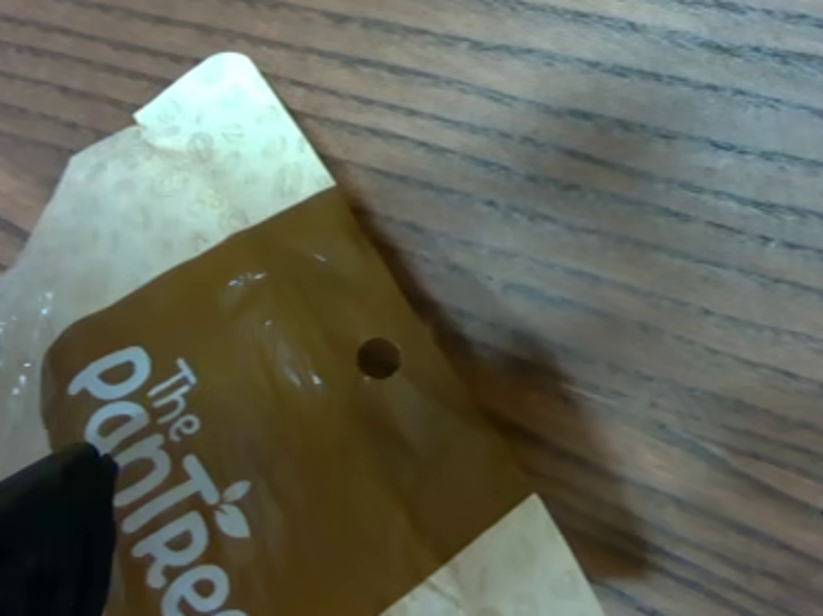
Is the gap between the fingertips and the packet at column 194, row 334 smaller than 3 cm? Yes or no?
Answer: no
